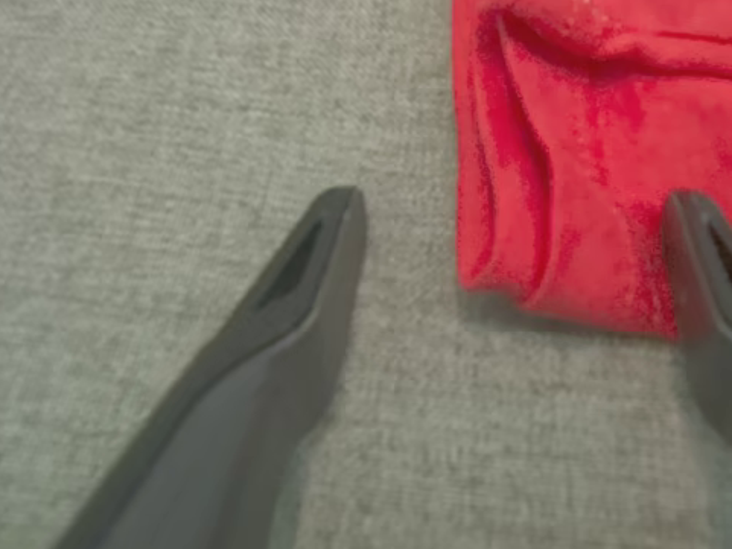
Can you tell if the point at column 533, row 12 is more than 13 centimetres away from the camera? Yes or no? no
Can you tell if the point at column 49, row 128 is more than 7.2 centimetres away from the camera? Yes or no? yes
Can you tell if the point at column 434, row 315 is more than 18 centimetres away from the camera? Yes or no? no
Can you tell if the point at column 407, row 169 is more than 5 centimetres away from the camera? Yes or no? yes
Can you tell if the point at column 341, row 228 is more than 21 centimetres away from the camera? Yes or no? no
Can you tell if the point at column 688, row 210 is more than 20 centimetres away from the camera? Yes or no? no
